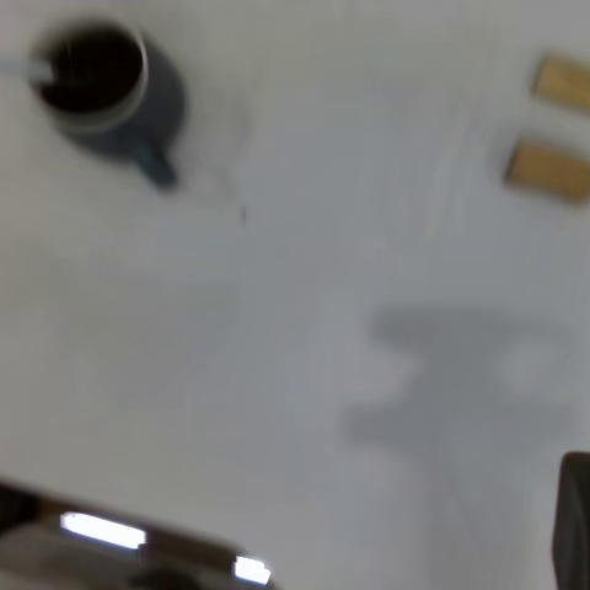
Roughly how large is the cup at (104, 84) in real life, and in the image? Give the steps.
Real span ≈ 11.1 cm
Opposite edges: (34, 48), (181, 125)
Span in the image = √((181 − 34)² + (125 − 48)²) = 166 px
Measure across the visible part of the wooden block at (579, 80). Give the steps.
Real span ≈ 3.1 cm
Opposite edges: (571, 106), (585, 65)
Span in the image = √((585 − 571)² + (106 − 65)²) = 43 px
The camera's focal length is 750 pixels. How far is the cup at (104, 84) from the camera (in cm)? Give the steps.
Depth = focal length × real span / span in the image = 750 × 11.1 / 166 = 50.2 cm
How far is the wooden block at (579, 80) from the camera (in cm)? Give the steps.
Depth = focal length × real span / span in the image = 750 × 3.1 / 43 = 54.1 cm
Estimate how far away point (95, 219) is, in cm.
55.6
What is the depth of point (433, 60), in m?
0.574
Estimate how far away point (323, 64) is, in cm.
57.2
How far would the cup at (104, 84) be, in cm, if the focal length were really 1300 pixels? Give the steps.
Depth = focal length × real span / span in the image = 1300 × 11.1 / 166 = 86.9 cm
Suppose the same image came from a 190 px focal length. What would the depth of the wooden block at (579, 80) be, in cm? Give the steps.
Depth = focal length × real span / span in the image = 190 × 3.1 / 43 = 13.7 cm
